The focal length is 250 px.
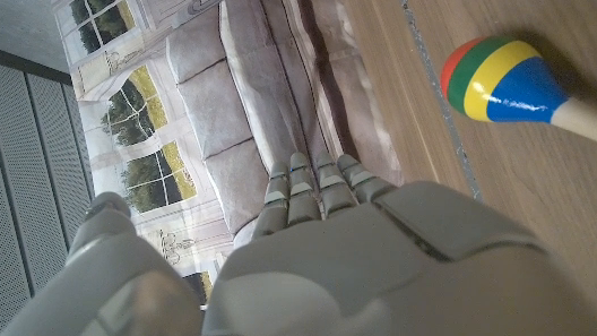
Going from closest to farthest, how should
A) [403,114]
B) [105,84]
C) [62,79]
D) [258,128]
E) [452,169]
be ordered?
[452,169]
[403,114]
[258,128]
[105,84]
[62,79]

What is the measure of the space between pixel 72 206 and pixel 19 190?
246mm

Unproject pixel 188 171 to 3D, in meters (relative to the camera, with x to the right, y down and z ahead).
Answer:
(-0.289, 0.008, 0.634)

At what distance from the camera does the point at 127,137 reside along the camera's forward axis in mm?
697

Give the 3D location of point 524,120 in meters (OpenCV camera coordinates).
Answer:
(0.152, -0.030, 0.187)

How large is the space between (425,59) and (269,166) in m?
0.360

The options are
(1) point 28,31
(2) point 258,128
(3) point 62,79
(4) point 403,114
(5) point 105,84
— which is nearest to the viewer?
(4) point 403,114

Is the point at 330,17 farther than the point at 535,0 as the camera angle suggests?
Yes

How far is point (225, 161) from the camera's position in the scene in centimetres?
59.6

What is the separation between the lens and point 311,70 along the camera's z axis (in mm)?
597

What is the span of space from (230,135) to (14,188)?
1.239 m

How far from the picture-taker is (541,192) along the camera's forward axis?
24.0cm

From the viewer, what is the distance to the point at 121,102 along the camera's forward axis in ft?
2.202

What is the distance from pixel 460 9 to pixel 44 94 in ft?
6.370

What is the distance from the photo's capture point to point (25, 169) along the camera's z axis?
1.111 metres

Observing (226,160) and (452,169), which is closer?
(452,169)

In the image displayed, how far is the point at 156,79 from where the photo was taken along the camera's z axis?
0.605m

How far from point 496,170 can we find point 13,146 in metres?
1.773

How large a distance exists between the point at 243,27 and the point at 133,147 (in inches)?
17.56

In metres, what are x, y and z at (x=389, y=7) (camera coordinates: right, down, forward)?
(0.137, -0.226, 0.396)

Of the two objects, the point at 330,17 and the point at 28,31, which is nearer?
the point at 330,17

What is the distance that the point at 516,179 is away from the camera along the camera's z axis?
0.263 meters

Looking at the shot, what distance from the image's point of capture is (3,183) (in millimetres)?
1014
